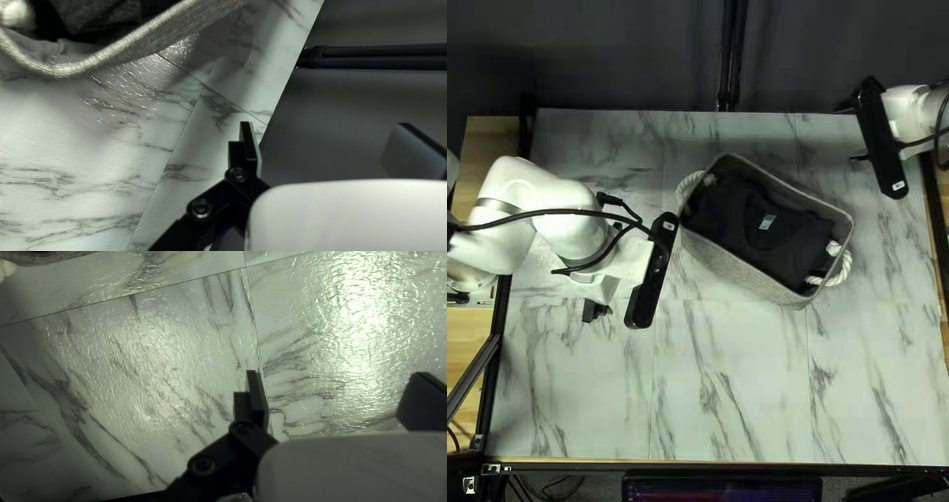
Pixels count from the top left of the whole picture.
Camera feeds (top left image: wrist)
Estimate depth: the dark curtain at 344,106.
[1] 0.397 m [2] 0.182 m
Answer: 1
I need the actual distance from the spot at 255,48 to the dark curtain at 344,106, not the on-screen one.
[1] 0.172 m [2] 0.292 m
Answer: 1
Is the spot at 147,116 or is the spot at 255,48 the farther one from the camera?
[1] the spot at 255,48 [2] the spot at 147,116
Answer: 1
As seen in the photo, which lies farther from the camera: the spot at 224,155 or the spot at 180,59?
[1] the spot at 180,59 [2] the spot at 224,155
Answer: 2
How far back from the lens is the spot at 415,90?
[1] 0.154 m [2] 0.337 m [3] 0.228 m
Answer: 2
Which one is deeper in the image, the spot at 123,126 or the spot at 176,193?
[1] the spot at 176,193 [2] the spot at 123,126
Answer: 1
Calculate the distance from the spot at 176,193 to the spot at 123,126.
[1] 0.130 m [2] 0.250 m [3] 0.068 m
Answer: 1
